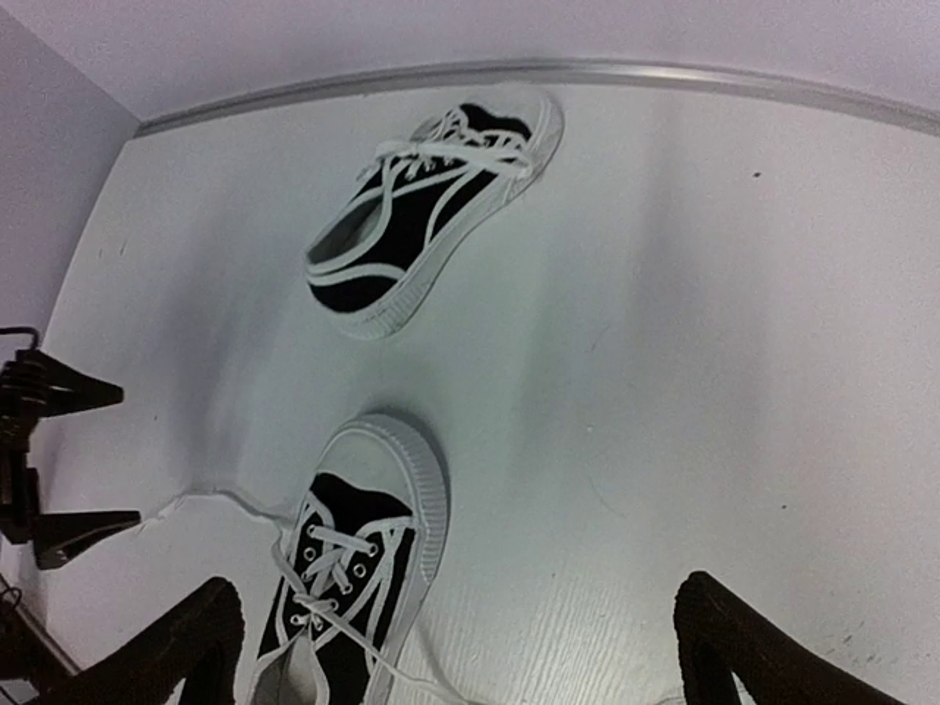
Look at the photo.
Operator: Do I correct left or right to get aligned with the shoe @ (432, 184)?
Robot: Left
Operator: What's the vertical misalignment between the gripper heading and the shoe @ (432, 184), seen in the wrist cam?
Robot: 1.7 inches up
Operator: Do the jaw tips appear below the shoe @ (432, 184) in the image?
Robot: Yes
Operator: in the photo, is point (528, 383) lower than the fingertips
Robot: No
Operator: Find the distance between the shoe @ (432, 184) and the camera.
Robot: ~13.0 inches
